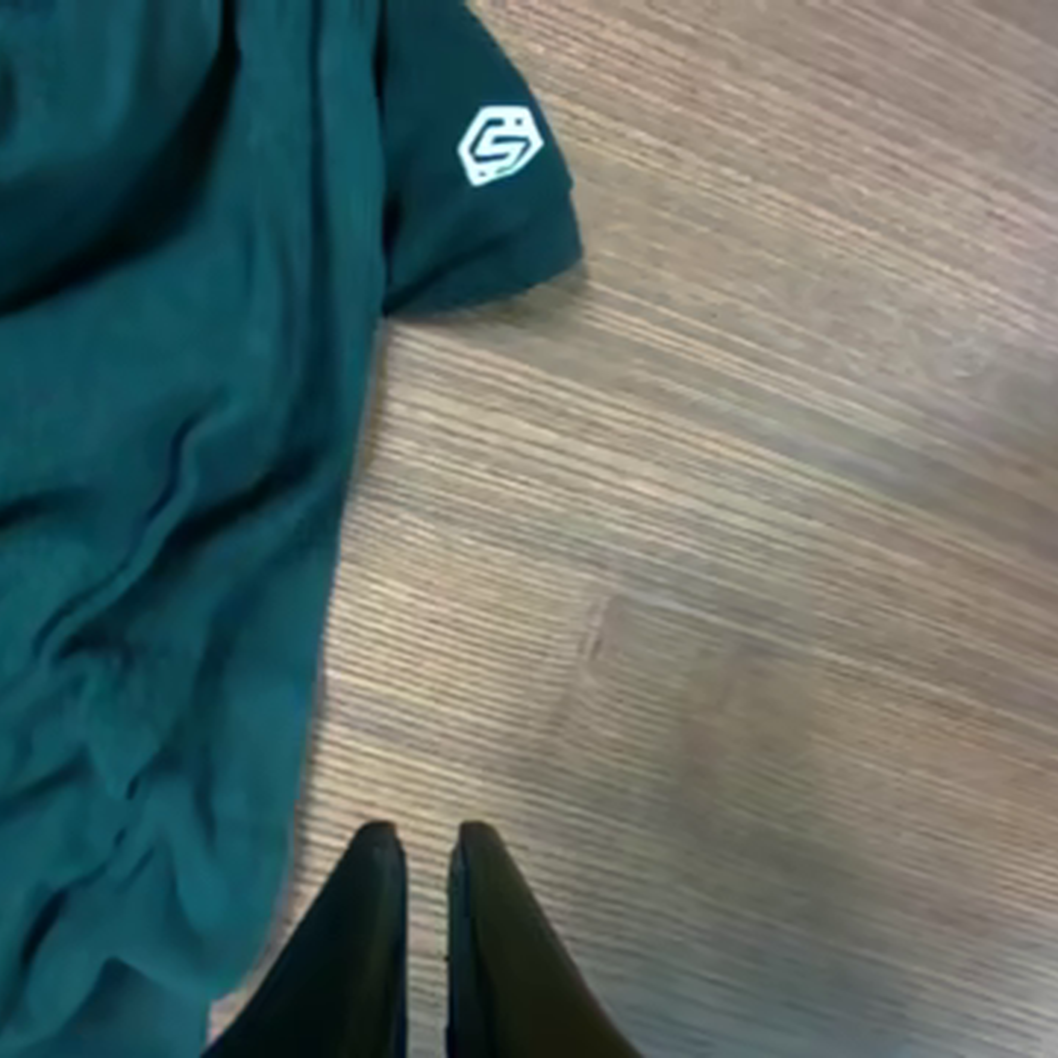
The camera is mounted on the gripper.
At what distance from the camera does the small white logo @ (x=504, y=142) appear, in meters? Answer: 0.209 meters
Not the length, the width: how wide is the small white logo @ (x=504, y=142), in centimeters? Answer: 1.8 centimeters
